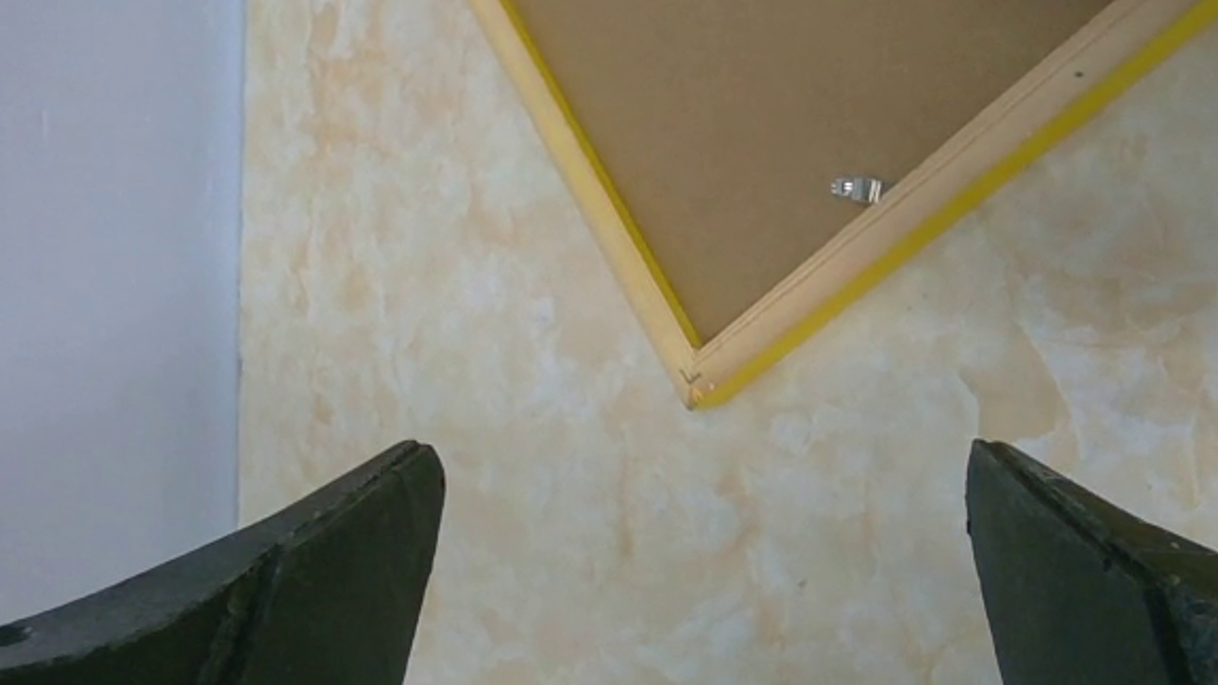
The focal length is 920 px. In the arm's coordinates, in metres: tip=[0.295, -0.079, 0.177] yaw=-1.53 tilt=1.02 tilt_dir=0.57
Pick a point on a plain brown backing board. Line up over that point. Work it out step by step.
Plain brown backing board: pixel (791, 1)
Spot straight below the gripper: (1049, 400)
Error right in the image ≈ -0.087 m
Error up in the image ≈ 0.133 m
Image right, in the arm's axes = (cos(yaw), sin(yaw)) = (cos(-1.53), sin(-1.53)) = (0.041, -0.999)
Image up, in the arm's axes = (-sin(yaw), cos(yaw)) = (0.999, 0.041)
Move = error right × image right + error up × image up = -0.087 × (0.041, -0.999) + 0.133 × (0.999, 0.041) = (0.129, 0.092) m
New position = tip + move = (0.295, -0.079) + (0.129, 0.092) = (0.424, 0.013) m
Length of the move = √(0.129² + 0.092²) = 0.158 m
Lined up to begin with (within 0.02 m)? 0.158 ≥ 0.02, so no
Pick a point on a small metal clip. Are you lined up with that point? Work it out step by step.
Small metal clip: pixel (859, 188)
Spot straight below the gripper: (1049, 400)
Error right in the image ≈ -0.061 m
Error up in the image ≈ 0.067 m
Image right, in the arm's axes = (cos(yaw), sin(yaw)) = (cos(-1.53), sin(-1.53)) = (0.041, -0.999)
Image up, in the arm's axes = (-sin(yaw), cos(yaw)) = (0.999, 0.041)
Move = error right × image right + error up × image up = -0.061 × (0.041, -0.999) + 0.067 × (0.999, 0.041) = (0.064, 0.064) m
New position = tip + move = (0.295, -0.079) + (0.064, 0.064) = (0.359, -0.015) m
Length of the move = √(0.064² + 0.064²) = 0.091 m
Lined up (within 0.02 m)? 0.091 ≥ 0.02, so no
